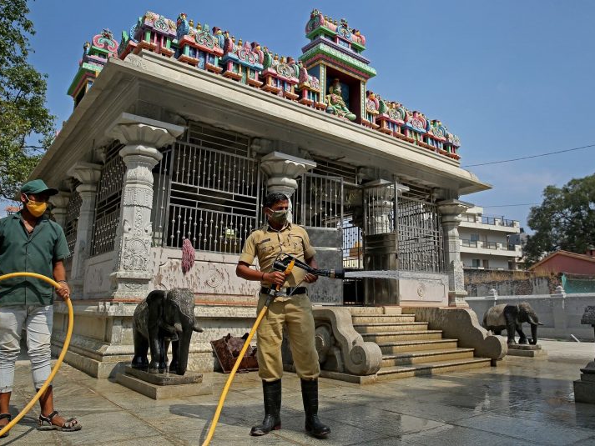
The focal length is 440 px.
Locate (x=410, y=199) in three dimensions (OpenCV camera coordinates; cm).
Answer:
(265, -55, 1030)

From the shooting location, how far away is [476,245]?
51.4 meters

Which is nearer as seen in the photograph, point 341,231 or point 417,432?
point 417,432

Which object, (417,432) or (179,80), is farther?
(179,80)

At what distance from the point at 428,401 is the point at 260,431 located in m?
2.12

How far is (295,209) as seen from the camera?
9469 millimetres

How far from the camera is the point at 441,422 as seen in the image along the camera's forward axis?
366 centimetres

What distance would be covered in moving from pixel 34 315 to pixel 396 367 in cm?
471

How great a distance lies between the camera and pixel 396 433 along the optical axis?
331 cm

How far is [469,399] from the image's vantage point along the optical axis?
4618 mm

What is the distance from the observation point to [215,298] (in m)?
7.09

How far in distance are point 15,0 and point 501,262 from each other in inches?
2069

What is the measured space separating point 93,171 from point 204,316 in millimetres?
4227

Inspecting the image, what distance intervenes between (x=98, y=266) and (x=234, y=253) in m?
2.43

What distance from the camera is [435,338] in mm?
7954

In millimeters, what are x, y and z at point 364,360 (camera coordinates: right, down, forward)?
(821, 1693, 5430)

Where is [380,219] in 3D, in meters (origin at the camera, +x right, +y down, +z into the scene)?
(1.89, -0.08, 10.02)

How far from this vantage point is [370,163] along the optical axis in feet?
31.9

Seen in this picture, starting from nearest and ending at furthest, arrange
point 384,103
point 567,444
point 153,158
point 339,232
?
point 567,444 → point 153,158 → point 339,232 → point 384,103

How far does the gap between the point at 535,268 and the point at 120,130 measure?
41.5 metres

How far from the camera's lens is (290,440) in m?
3.07

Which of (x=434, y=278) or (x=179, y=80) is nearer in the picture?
(x=179, y=80)

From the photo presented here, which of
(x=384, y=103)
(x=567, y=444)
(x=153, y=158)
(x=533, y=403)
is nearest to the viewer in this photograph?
(x=567, y=444)
